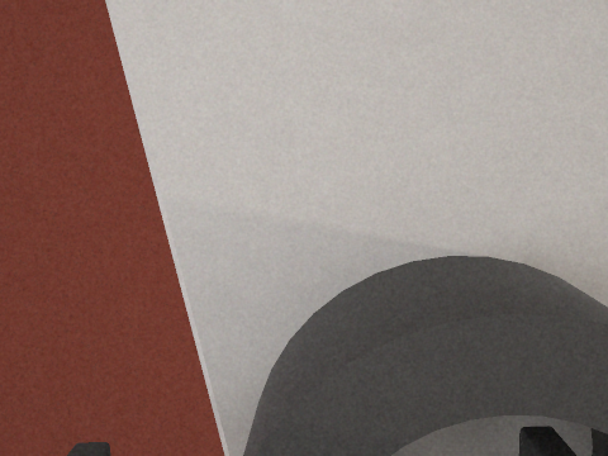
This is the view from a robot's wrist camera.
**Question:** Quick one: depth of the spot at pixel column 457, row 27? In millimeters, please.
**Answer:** I'd say 135 mm.

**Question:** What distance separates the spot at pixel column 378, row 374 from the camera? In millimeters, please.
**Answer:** About 100 mm.

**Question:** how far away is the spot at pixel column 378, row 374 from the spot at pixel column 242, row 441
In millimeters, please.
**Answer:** The distance is about 72 mm.

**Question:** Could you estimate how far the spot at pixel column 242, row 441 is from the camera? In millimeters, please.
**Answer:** That's 156 mm.

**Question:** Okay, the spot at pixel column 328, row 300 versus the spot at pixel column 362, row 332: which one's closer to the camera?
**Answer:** Pretty sure it's the spot at pixel column 362, row 332.

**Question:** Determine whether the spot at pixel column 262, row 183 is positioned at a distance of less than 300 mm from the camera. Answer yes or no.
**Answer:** Yes

